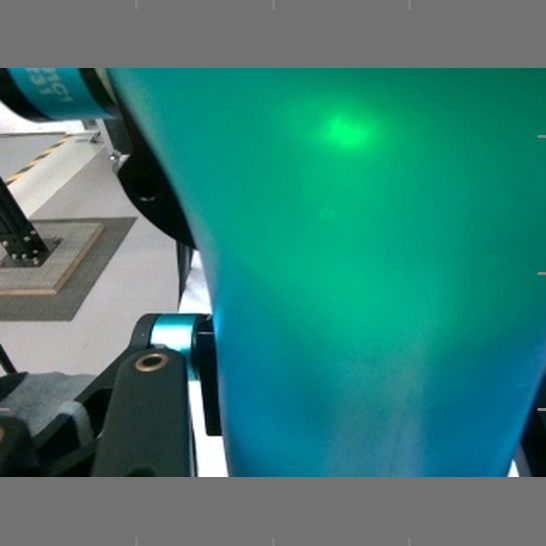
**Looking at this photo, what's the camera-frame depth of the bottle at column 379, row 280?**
1.8 inches

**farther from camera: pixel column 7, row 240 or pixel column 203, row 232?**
Pixel column 7, row 240

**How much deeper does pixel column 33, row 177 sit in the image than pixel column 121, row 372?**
83.9 inches

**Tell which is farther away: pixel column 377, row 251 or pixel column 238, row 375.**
Pixel column 238, row 375

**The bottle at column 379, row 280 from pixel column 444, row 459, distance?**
1.5 inches

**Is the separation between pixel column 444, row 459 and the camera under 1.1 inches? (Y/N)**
N

